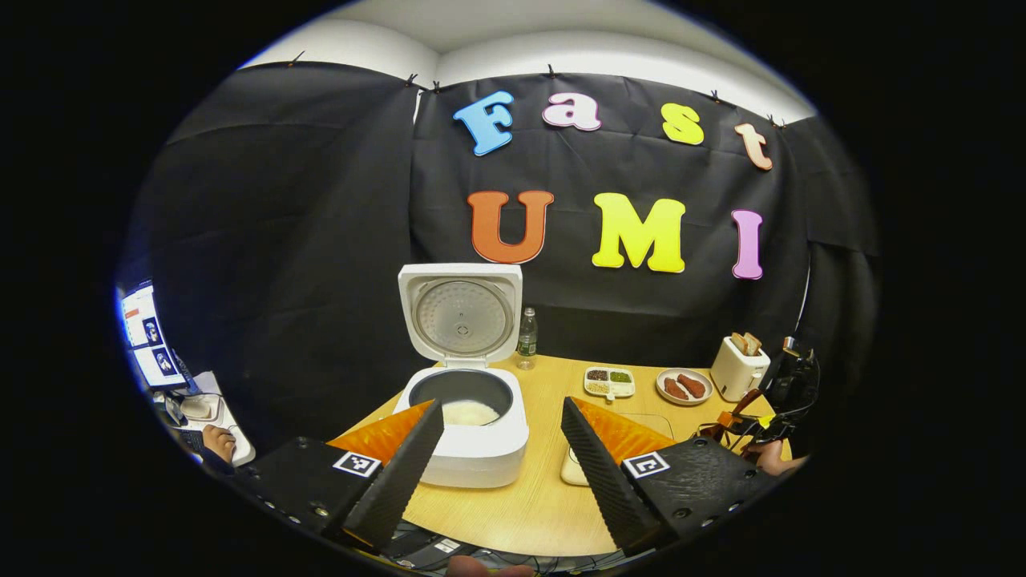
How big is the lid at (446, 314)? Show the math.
Real size ≈ 21.5 cm
Edge pixels: (404, 314), (518, 314)
Size in pixels = 518 - 404 = 114 px
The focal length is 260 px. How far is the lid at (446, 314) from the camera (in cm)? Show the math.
Distance from the camera = focal length * real size / size in pixels = 260 * 21.5 / 114 = 49.0 cm
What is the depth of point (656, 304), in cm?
76.1
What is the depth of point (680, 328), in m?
0.748
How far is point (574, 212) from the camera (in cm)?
77.6
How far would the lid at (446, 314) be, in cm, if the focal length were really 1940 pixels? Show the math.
Distance from the camera = focal length * real size / size in pixels = 1940 * 21.5 / 114 = 365.9 cm
